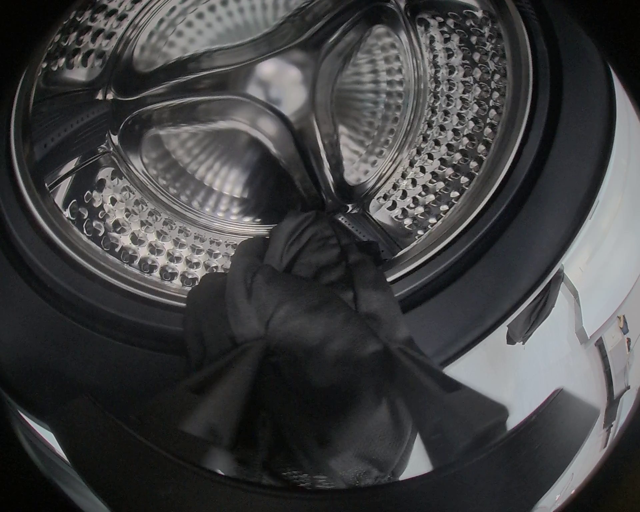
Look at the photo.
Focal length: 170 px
- At what distance from the camera does point x=357, y=144 appear? Reply in plain English.
- The scene depth at point x=357, y=144 is 264 mm.
- Determine whether point x=409, y=295 or point x=354, y=171 is closer to the camera. Reply in plain English.
- Between point x=409, y=295 and point x=354, y=171, the one more in the foreground is point x=409, y=295.
- Give me the range from the camera to point x=422, y=263. Reply in plain English.
- From where the picture was taken, point x=422, y=263 is about 129 mm away.
- Is point x=467, y=281 nearer to the point the photo was taken from than point x=313, y=168? Write 1 for yes and 0 for no.
- 1
- How far away from the viewer does point x=306, y=137 sit? Reply in plain English.
- Point x=306, y=137 lies at roughly 223 mm from the camera.
